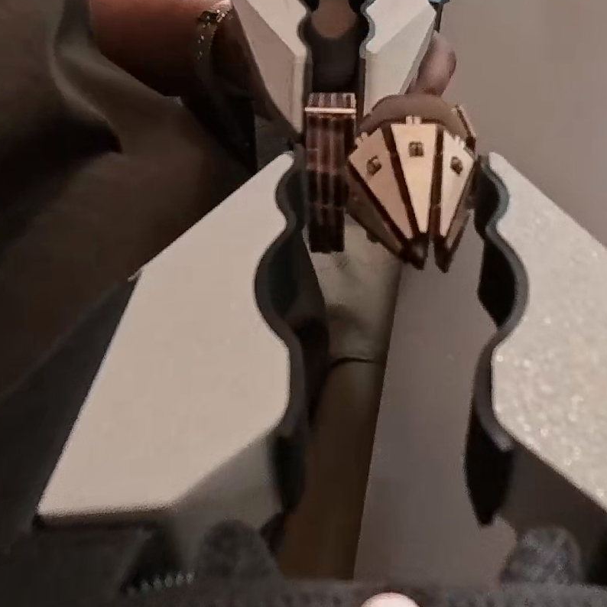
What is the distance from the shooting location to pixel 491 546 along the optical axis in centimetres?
18.0

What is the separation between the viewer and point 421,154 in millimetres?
132

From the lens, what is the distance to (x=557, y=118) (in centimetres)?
29.1

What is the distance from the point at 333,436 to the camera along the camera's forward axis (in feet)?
0.742

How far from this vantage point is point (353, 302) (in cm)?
26.3

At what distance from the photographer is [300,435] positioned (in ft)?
0.261

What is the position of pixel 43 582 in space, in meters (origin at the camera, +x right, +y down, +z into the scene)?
(-0.023, 0.025, 0.066)

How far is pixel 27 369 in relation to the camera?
0.720 feet

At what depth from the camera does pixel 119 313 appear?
0.093 m

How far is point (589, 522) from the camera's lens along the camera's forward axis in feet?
0.211
